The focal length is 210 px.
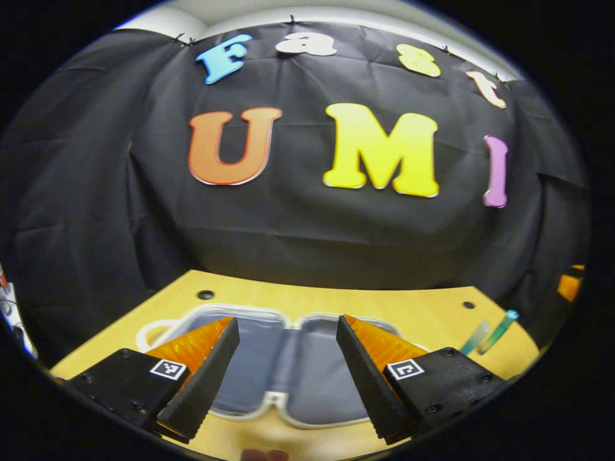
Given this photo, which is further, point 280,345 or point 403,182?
point 403,182

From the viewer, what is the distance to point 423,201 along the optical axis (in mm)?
507

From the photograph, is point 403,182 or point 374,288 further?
point 374,288

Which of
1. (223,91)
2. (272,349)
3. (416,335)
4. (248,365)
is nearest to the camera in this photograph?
(248,365)

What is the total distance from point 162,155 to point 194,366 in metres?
0.692

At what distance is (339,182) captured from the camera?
1.681 feet

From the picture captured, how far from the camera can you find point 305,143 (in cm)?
49.7

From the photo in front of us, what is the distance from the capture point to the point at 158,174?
0.506 metres

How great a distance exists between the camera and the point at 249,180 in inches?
20.60

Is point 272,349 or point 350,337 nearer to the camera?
point 350,337

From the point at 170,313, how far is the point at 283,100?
0.701m

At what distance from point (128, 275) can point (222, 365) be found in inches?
27.42

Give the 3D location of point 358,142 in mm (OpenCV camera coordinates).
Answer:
(140, -267, 487)

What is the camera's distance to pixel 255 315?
0.345m

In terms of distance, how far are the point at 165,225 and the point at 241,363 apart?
55.1 cm

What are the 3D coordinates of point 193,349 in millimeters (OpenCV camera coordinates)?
(-62, 75, 80)

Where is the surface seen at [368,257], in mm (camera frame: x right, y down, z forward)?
(171, 86, 550)

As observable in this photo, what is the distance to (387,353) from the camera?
0.084 metres

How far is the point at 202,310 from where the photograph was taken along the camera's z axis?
32.2 cm

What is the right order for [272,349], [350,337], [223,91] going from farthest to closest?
[223,91] → [272,349] → [350,337]

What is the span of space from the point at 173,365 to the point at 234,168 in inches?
21.72

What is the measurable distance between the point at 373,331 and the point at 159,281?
768 millimetres

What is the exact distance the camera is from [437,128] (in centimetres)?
46.0
